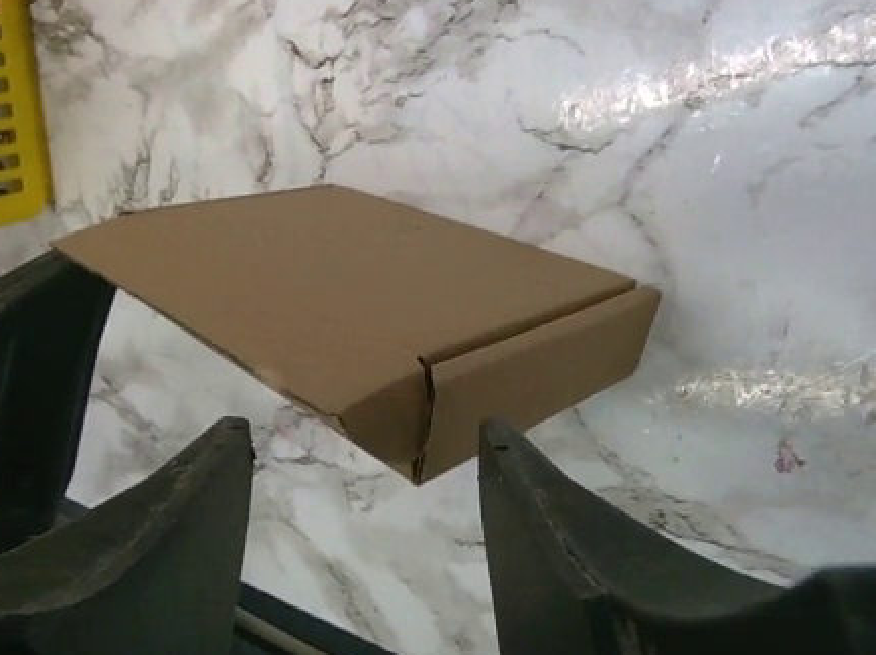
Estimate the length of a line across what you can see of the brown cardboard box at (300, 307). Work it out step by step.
Physical size ~ 14.7 cm
Opposite edges: (76, 235), (582, 399)
Size in pixels = sqrt((582 - 76)**2 + (399 - 235)**2) = 532 px
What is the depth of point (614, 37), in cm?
19.8
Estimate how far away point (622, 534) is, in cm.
8.9
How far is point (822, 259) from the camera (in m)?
0.173
